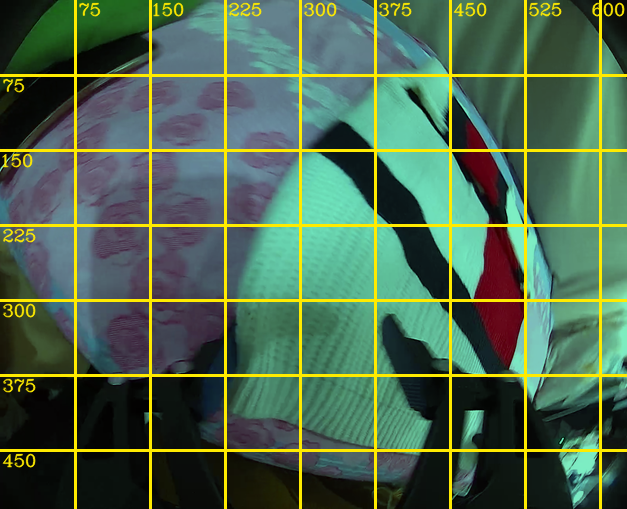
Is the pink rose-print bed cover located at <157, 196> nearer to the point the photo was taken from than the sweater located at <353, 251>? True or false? true
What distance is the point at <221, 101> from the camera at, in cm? 13.6 cm
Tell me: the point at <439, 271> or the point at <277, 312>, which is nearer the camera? the point at <277, 312>
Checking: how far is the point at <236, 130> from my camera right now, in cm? 13.8 cm
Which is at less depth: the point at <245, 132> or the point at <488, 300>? the point at <245, 132>
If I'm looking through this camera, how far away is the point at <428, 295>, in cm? 19.8 cm
